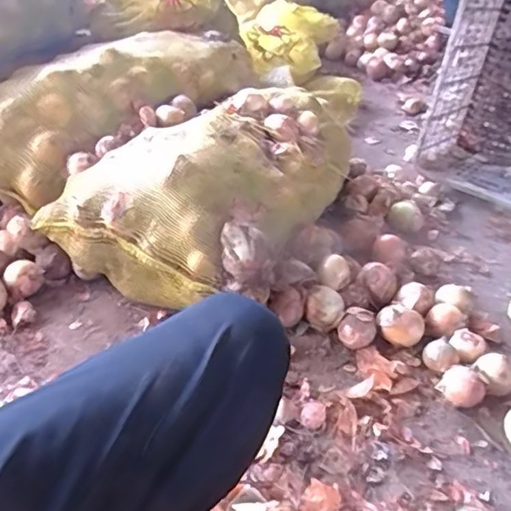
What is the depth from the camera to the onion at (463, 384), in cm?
84.9
